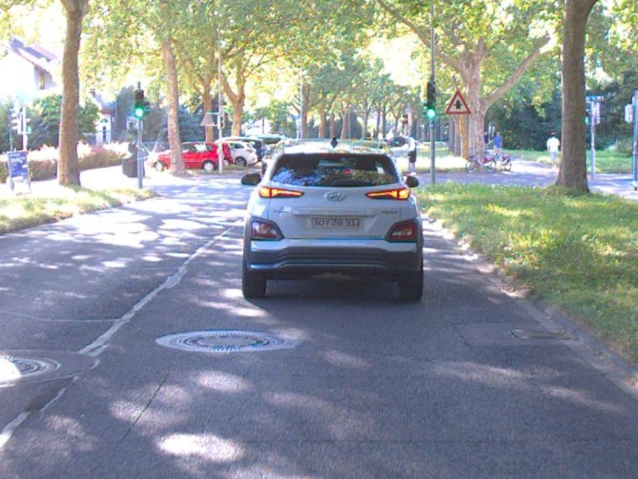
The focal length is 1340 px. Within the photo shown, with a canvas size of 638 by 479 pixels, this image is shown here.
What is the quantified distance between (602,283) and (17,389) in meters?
6.70

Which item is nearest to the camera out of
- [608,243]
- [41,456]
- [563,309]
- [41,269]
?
[41,456]

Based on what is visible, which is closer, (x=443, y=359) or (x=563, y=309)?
(x=443, y=359)

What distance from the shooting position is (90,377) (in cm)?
901

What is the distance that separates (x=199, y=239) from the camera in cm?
2183

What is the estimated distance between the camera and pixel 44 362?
31.8 ft

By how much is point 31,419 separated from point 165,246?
1238cm

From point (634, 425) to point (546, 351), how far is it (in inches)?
110

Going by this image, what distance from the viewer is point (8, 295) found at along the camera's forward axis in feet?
45.4

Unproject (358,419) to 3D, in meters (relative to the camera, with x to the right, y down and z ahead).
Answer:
(0.23, 0.97, 7.65)

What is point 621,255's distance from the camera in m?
15.8

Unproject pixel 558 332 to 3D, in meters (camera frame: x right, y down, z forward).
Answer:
(2.01, 0.74, 11.28)

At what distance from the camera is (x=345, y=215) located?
1276cm

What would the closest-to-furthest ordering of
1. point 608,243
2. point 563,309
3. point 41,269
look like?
1. point 563,309
2. point 41,269
3. point 608,243

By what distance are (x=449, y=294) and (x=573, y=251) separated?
10.9 feet

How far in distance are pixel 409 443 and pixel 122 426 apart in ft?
5.38

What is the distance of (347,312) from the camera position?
1254 centimetres

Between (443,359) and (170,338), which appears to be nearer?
(443,359)

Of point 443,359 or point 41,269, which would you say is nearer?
point 443,359

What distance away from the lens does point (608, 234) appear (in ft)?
64.0

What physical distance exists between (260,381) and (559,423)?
7.16ft

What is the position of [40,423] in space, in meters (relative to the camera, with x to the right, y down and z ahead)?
(-1.55, 0.97, 7.56)

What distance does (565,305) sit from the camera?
40.2ft
